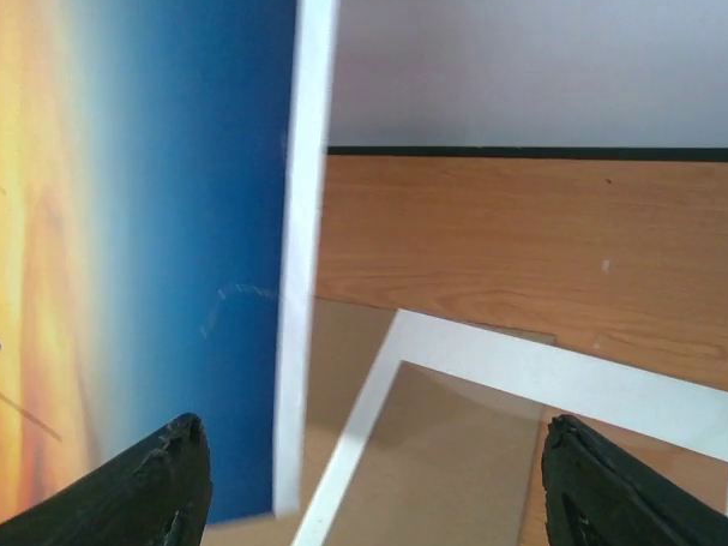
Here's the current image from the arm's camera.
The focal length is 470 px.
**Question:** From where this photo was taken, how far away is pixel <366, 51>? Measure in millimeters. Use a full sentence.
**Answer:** The camera is separated from pixel <366, 51> by 512 millimeters.

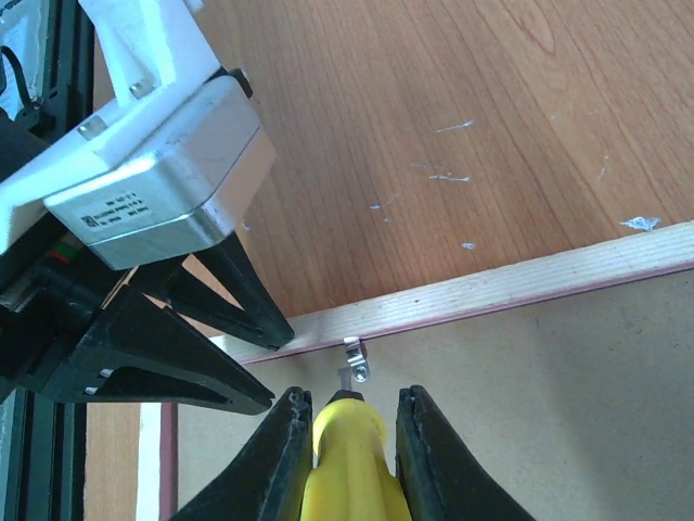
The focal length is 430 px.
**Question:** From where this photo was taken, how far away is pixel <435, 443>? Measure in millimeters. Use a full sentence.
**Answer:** The camera is separated from pixel <435, 443> by 66 millimeters.

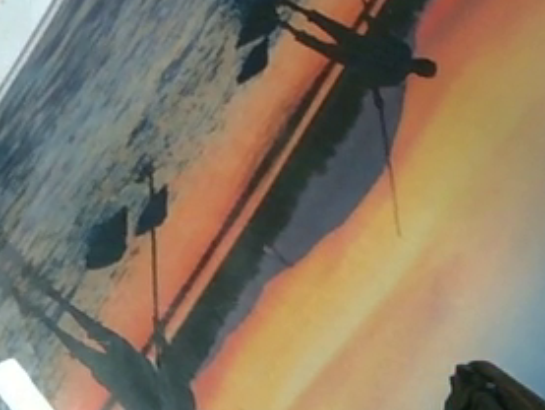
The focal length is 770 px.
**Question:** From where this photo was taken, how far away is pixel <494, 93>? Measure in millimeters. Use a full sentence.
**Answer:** The camera is separated from pixel <494, 93> by 211 millimeters.

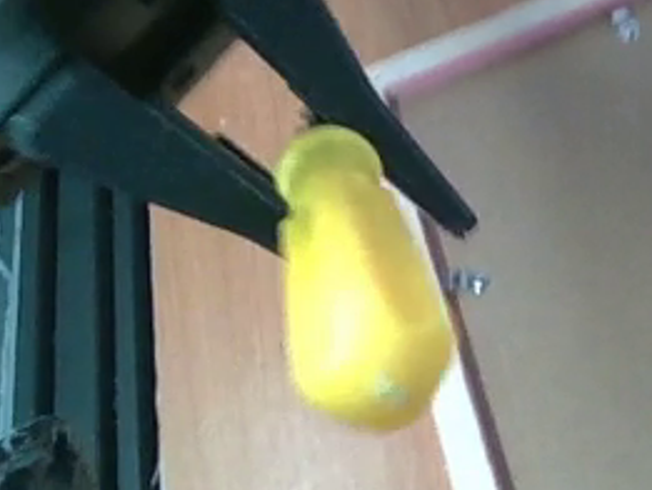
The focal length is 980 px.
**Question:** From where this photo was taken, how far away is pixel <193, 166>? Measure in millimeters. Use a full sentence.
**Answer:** The camera is separated from pixel <193, 166> by 185 millimeters.

